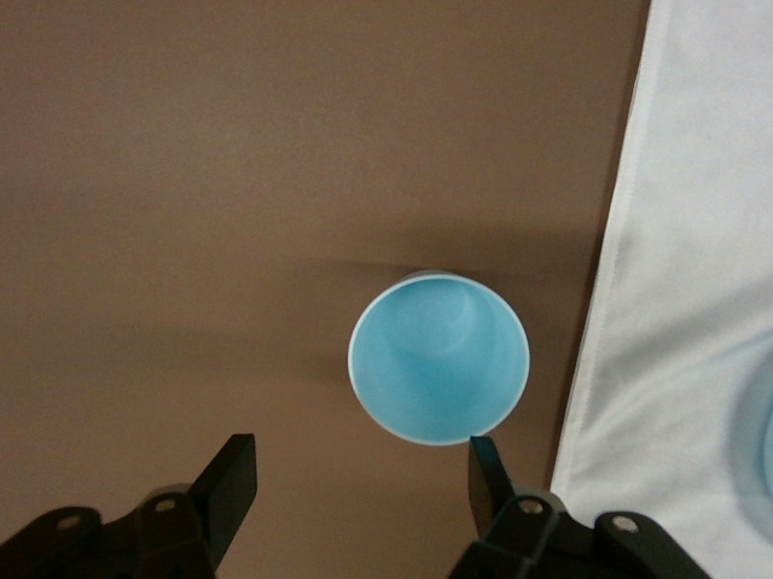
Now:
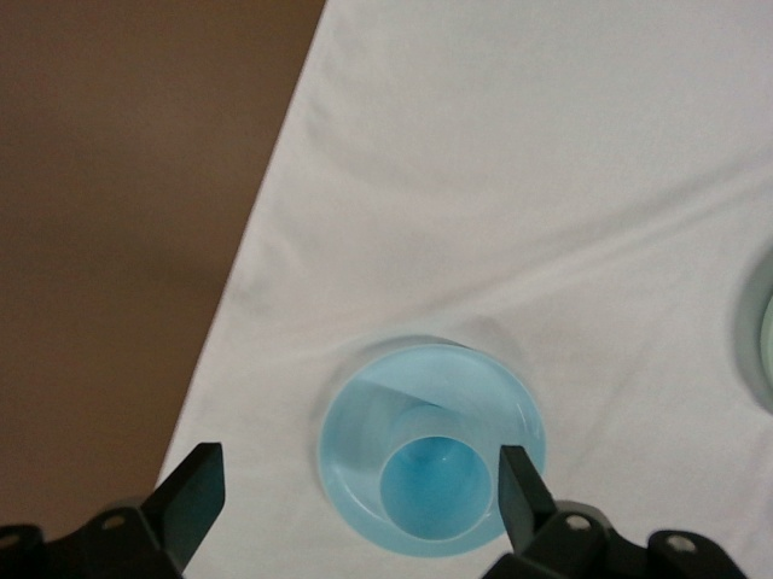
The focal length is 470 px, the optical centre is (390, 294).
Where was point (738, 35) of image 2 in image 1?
out of view
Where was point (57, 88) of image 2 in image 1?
[320, 89]
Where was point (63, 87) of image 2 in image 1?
[328, 85]
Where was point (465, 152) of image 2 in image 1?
out of view
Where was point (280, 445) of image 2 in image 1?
[690, 483]
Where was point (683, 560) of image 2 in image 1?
on the gripper
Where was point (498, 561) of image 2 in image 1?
on the gripper
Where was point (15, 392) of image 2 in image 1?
[339, 492]
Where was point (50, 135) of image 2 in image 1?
[322, 156]
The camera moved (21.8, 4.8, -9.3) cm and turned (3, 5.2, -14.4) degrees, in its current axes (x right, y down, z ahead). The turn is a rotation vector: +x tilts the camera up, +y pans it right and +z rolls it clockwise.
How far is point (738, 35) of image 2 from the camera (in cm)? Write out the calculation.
Same point in image 1: out of view, so can't triangulate
Depth by eye ~ 35.4 cm
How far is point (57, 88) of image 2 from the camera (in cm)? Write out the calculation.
Same point in image 1: (320, 89)
Lens distortion: small
With the camera's turn undone = (320, 89) rotated by (-3, -5.2, 14.4) degrees = (328, 99)
Parallax in x = 328 - 57 = 271 px
Pixels from centre = 328 - 390 = -62 px
Depth = (focal length * move right - pixels from centre * move ahead) / parallax = (470 * 21.8 - (-62) * (-9.3)) / 271 = (10246 - 576.6) / 271 = 9669.4 / 271 = 35.7 cm
